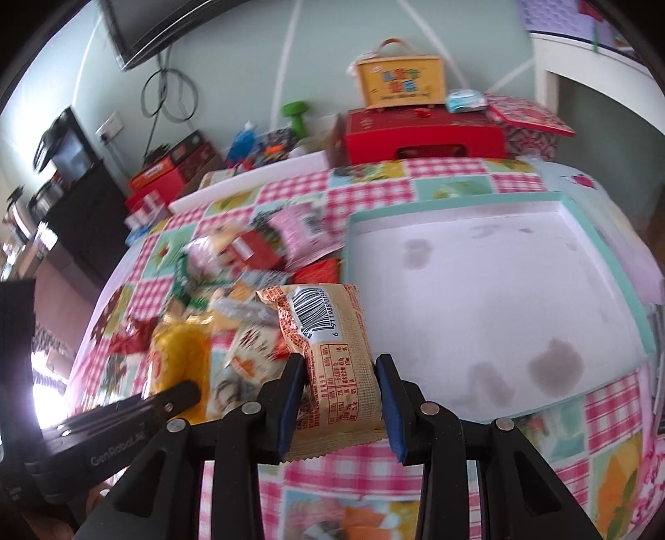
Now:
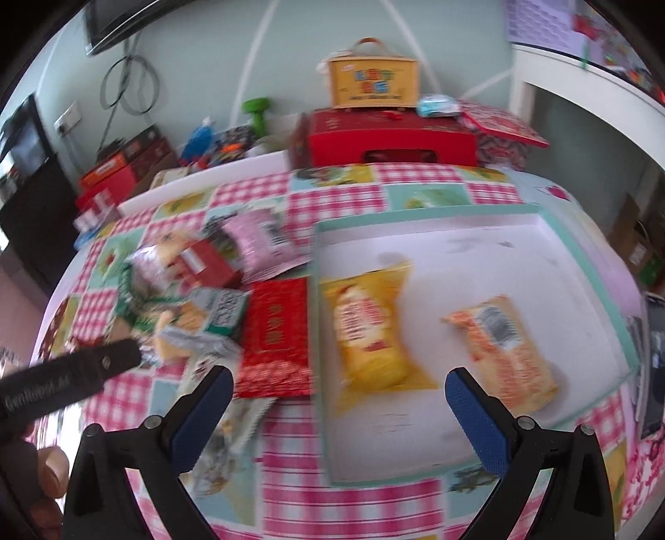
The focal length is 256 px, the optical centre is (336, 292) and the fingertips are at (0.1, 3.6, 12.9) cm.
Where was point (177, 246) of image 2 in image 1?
[228, 237]
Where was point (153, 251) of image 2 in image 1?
[206, 241]
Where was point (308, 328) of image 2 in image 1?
[341, 302]
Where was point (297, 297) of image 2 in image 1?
[332, 278]
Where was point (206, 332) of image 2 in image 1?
[253, 302]
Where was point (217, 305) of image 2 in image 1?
[264, 283]
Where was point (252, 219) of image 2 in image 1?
[294, 213]
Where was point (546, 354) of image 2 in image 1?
[561, 336]
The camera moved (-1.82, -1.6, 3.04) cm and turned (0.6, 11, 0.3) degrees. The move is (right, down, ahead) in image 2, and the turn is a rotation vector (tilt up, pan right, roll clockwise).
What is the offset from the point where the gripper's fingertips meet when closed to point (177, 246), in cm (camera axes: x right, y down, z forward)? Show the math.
Same point in image 1: (228, 237)
Lens distortion: too large to triangulate
Depth by eye ≈ 23.6 cm
Right of the camera ≈ -17.4 cm
Down from the camera ≈ -5.0 cm
Offset = (right, down, depth) - fingertips = (-17.4, -5.0, 23.6) - (0.1, 3.6, 12.9) = (-17.5, -8.6, 10.7) cm
Between the fingers? no
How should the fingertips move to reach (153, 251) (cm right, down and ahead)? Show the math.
Same point in image 1: (206, 241)
Lens distortion: too large to triangulate
Depth by eye ≈ 22.2 cm
Right of the camera ≈ -19.9 cm
Down from the camera ≈ -4.5 cm
Offset = (right, down, depth) - fingertips = (-19.9, -4.5, 22.2) - (0.1, 3.6, 12.9) = (-20.0, -8.1, 9.3) cm
Between the fingers? no
